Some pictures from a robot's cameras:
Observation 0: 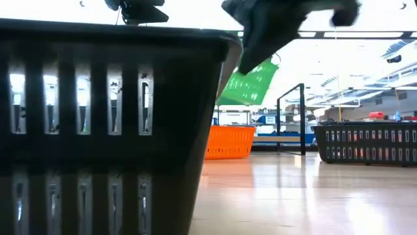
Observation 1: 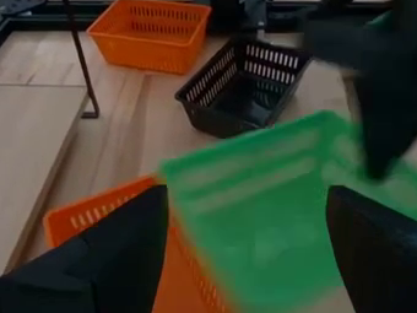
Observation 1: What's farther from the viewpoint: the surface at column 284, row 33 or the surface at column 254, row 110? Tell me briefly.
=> I think the surface at column 284, row 33.
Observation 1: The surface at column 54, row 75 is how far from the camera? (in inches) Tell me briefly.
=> 22.7 inches or so.
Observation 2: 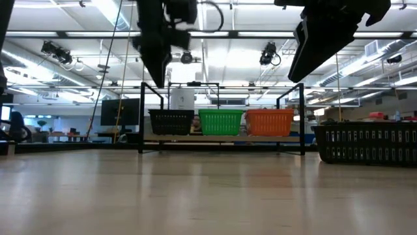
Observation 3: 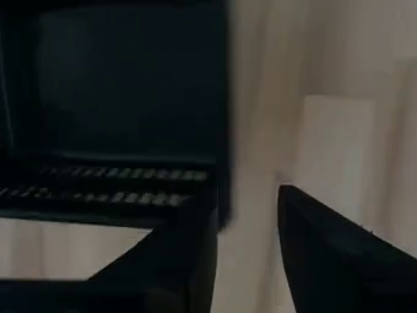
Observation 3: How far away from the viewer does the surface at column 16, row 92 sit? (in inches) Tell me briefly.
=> 10.4 inches or so.
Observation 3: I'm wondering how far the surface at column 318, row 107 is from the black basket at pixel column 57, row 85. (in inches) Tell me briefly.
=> About 6.5 inches.
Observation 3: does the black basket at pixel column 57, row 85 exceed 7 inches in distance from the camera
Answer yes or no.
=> Yes
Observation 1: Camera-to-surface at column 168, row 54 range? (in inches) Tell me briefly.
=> Around 21.4 inches.
